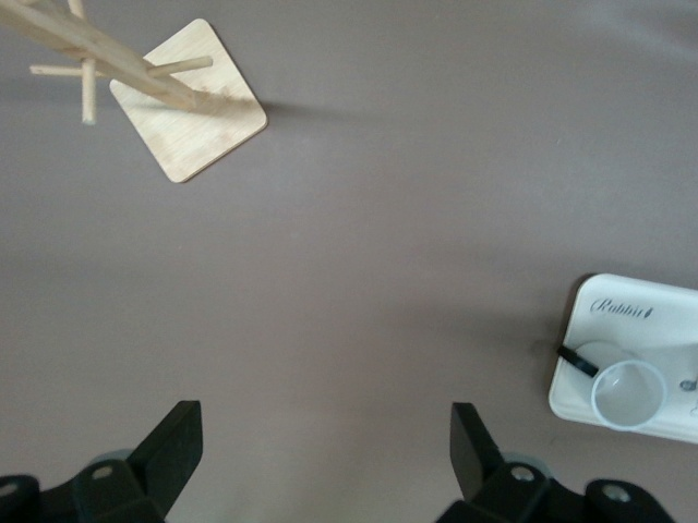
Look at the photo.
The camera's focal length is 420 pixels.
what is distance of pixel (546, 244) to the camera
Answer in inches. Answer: 23.2 in.
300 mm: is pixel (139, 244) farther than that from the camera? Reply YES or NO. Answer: YES.
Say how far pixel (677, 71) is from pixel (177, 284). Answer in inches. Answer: 29.1 in.
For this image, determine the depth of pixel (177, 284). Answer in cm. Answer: 61.3 cm.
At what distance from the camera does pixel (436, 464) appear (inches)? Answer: 25.5 in.
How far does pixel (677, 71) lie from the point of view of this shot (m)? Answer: 0.550 m.
